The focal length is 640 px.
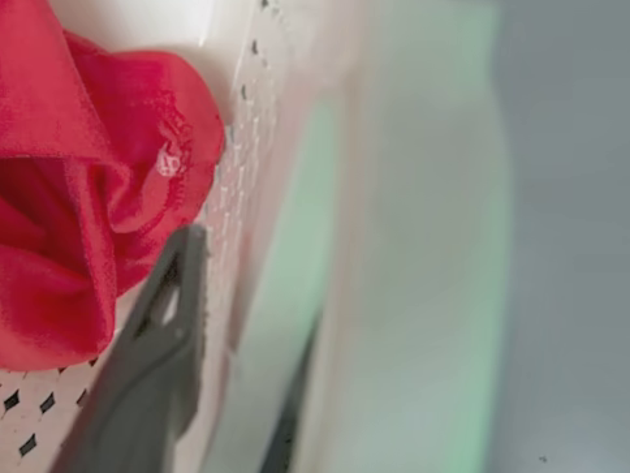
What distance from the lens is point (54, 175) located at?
0.17 m

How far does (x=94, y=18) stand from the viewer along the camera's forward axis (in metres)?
0.20

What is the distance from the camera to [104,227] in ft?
0.58

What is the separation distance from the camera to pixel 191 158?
0.602 feet

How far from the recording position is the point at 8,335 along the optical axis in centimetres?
16.2

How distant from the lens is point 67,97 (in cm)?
16.2

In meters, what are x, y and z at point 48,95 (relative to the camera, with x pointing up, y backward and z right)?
(0.037, -0.160, -0.070)

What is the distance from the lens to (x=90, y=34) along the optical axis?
0.645ft

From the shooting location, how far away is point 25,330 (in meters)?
0.16

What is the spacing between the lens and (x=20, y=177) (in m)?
0.17
